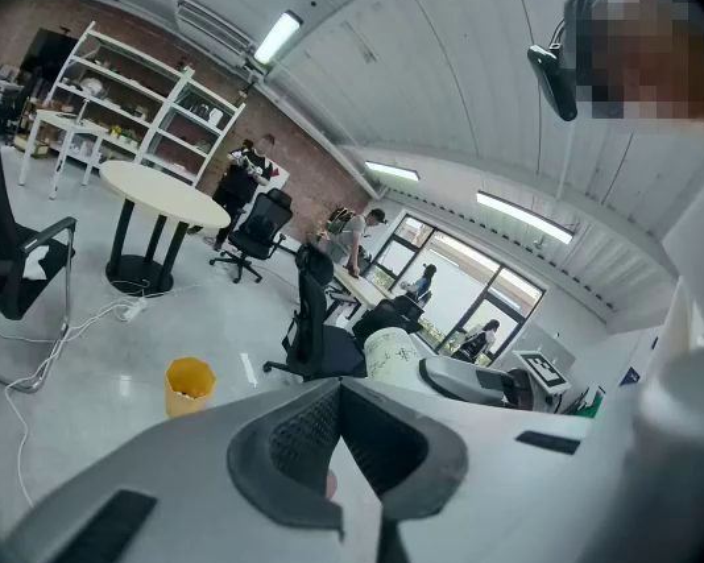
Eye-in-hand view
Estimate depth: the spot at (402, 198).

Close to 4.978m.

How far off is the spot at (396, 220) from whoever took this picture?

Its depth is about 5.126m.

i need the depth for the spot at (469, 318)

3.707m from the camera.

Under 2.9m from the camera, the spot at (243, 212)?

Yes.

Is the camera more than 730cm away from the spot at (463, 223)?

No.

